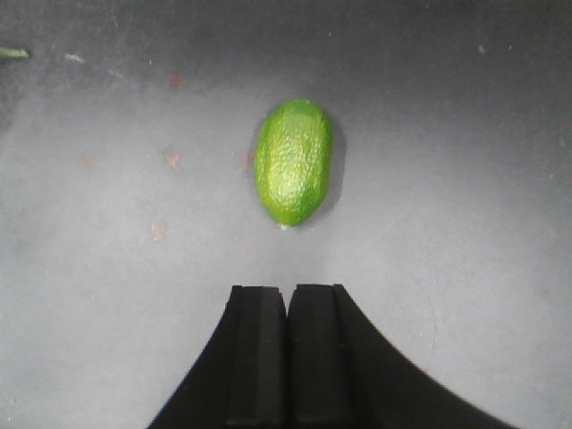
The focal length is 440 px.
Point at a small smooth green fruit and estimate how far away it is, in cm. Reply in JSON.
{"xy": [292, 158], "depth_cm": 26.5}
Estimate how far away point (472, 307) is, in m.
0.295
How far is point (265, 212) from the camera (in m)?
0.310
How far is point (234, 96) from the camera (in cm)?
31.8
